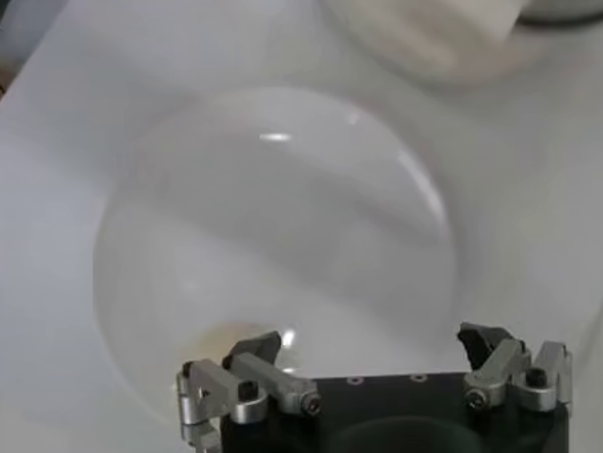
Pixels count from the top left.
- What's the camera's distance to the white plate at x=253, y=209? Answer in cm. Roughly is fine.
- Approximately 41 cm.
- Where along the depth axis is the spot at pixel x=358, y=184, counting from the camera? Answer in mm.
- I'd say 413 mm.
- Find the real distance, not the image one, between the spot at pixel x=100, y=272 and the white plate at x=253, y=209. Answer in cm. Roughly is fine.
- That's roughly 14 cm.
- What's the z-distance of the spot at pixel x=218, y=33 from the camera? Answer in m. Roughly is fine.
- 0.41 m from the camera.
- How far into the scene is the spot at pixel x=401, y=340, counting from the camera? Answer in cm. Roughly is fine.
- It's 42 cm away.
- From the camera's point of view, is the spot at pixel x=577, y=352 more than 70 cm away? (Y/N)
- N
